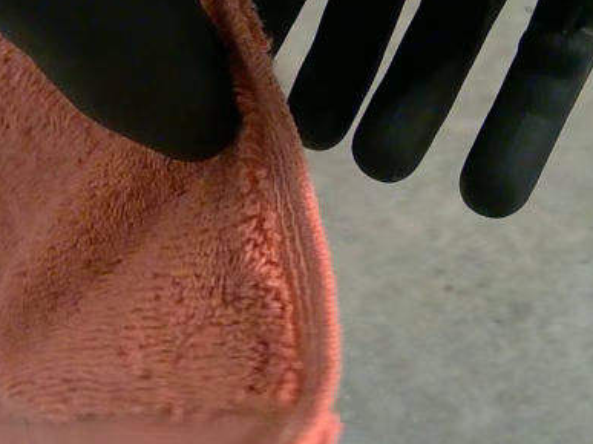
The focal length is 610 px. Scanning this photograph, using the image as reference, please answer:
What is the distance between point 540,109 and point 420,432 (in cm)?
77.9

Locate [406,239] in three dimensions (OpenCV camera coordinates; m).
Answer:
(0.136, 0.021, 0.742)

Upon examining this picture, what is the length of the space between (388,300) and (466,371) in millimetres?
135

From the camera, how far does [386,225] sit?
0.744 metres

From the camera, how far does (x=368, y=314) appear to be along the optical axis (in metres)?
0.788

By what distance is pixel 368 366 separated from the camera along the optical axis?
812mm

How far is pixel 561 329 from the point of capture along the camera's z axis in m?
0.725

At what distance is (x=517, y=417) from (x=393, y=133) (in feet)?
2.468

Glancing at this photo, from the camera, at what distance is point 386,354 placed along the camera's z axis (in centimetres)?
79.9

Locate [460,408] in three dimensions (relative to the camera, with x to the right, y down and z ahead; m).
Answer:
(0.215, 0.243, 0.794)

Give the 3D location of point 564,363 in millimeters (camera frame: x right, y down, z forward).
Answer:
(329, 173, 737)

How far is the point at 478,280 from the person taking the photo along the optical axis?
73.4 centimetres

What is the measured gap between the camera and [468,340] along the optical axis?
762 mm

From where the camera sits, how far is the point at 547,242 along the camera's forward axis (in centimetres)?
69.7

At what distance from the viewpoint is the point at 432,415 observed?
0.809 meters

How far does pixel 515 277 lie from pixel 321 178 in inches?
10.37

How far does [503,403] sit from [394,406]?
0.463 ft

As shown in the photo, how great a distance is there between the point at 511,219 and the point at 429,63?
24.25 inches
